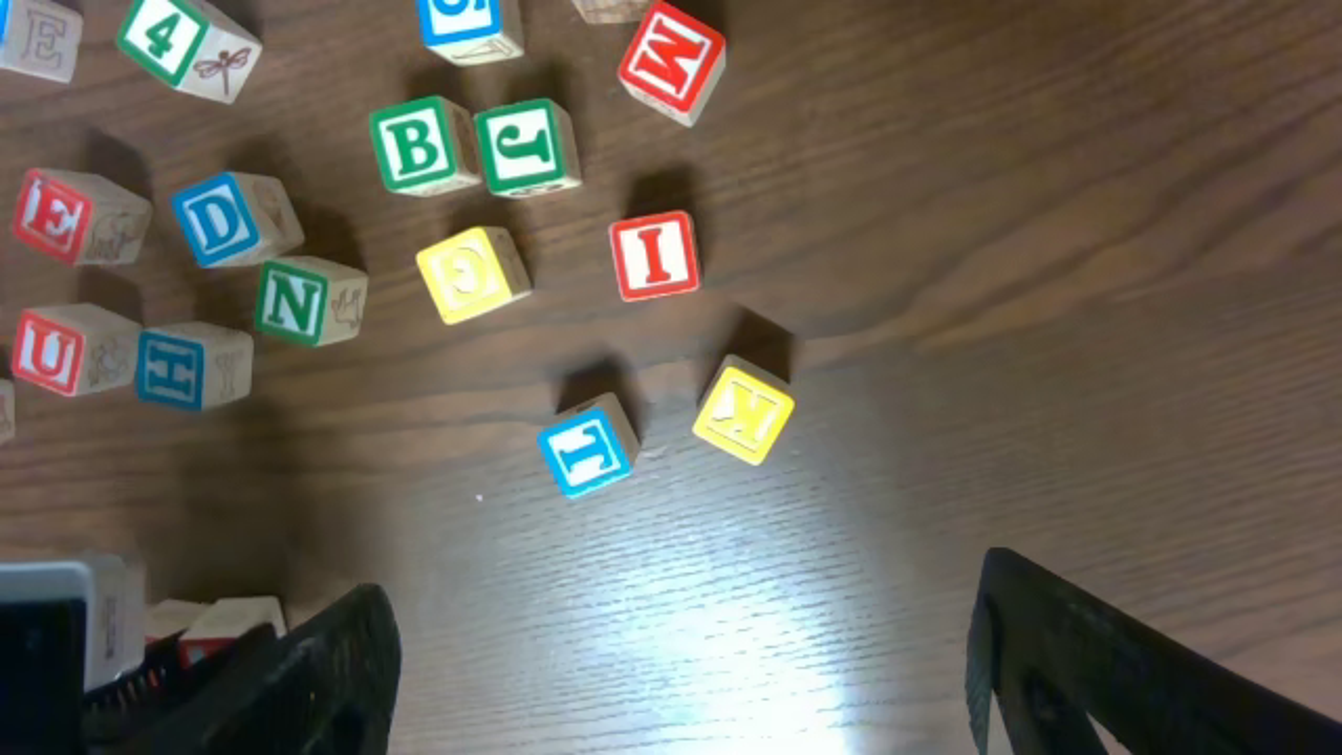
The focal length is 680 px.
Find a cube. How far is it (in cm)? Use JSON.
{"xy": [674, 66], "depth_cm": 24.3}
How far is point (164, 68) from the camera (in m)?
0.261
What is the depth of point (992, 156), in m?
0.267
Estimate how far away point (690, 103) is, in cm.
24.5
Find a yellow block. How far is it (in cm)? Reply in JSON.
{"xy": [747, 407], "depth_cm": 26.4}
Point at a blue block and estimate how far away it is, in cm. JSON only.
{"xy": [583, 454], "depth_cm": 27.3}
